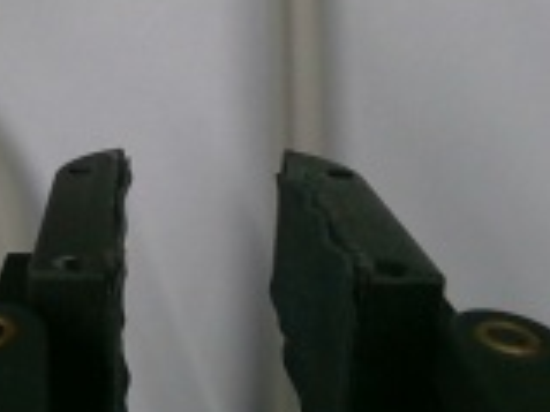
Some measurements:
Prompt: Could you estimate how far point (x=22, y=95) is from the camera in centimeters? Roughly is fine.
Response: Approximately 17 cm

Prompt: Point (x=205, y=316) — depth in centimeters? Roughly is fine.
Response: Approximately 16 cm

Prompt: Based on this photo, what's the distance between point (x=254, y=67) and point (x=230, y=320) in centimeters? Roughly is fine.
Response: Approximately 6 cm

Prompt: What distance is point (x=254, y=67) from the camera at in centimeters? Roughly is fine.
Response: Approximately 18 cm

